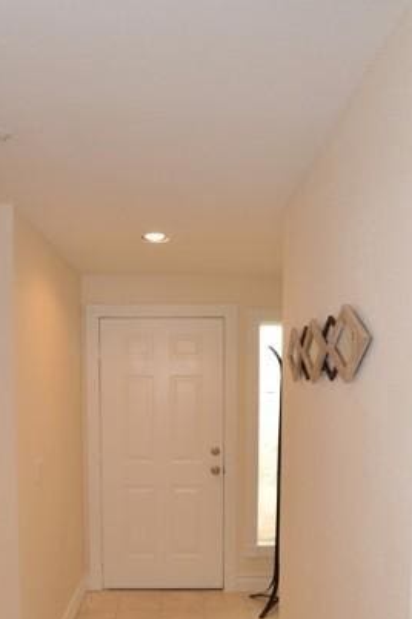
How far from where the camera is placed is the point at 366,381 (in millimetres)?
1284

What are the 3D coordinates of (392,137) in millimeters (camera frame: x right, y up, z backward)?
(400, 357, -1226)

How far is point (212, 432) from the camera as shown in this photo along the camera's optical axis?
3786 millimetres

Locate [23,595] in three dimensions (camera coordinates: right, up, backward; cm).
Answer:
(-84, -131, -219)

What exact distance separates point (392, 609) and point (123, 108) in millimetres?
1435

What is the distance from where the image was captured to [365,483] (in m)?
1.26

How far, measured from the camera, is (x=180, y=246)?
121 inches

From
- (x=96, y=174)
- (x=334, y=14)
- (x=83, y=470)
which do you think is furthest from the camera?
(x=83, y=470)

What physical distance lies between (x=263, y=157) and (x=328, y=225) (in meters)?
0.35

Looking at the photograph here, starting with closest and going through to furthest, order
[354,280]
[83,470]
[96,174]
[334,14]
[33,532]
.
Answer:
[334,14], [354,280], [96,174], [33,532], [83,470]

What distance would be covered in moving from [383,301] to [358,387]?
0.25m

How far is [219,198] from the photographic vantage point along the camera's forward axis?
231 cm

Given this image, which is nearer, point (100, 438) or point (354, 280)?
point (354, 280)

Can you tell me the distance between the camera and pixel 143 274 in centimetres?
387

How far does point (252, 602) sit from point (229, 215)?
105 inches

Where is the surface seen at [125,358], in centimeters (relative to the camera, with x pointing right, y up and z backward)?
(-60, -38, -383)

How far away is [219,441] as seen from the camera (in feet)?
12.4

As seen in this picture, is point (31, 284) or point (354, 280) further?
point (31, 284)

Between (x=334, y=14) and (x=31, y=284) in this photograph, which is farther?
(x=31, y=284)

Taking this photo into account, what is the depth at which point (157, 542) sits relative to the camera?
368 cm

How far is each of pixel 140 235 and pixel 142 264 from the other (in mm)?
746

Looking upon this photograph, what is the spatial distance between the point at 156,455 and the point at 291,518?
6.06 feet

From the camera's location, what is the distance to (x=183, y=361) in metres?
3.85
